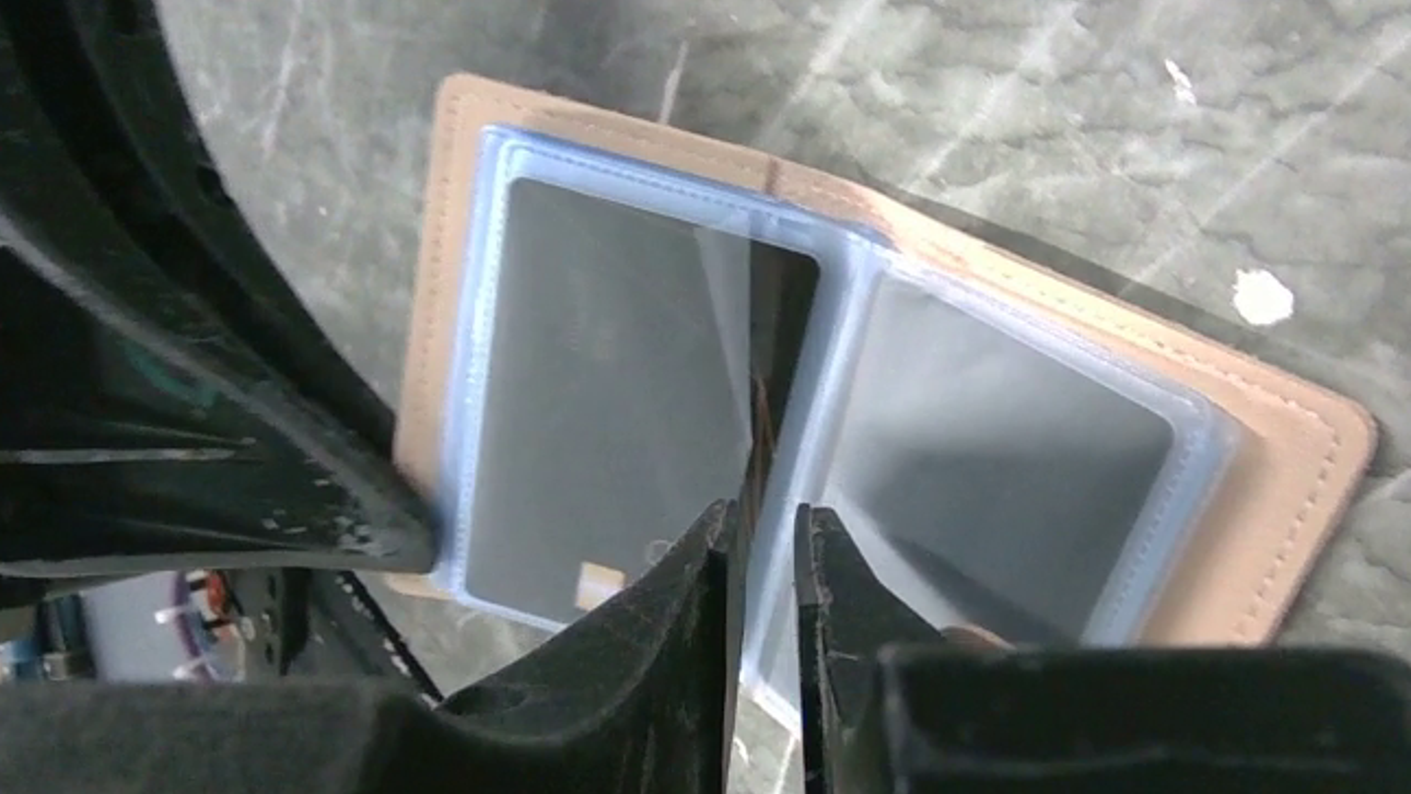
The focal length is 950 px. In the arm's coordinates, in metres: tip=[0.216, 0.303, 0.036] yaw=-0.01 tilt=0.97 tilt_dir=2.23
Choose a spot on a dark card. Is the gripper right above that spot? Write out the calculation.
Dark card: at (609, 392)
Spot straight below the gripper: (877, 495)
Gap right in the picture ~ -0.036 m
Gap up in the picture ~ 0.019 m
Picture right, in the arm's axes = (cos(yaw), sin(yaw)) = (cos(-0.01), sin(-0.01)) = (1.000, -0.010)
Picture up, in the arm's axes = (-sin(yaw), cos(yaw)) = (0.010, 1.000)
Move = gap right * picture right + gap up * picture up = -0.036 * (1.000, -0.010) + 0.019 * (0.010, 1.000) = (-0.036, 0.019) m
Target = tip + move = (0.216, 0.303) + (-0.036, 0.019) = (0.180, 0.322) m
Length of the move = sqrt((-0.036)**2 + 0.019**2) = 0.041 m
Lined up (within 0.02 m)? 0.041 >= 0.02, so no
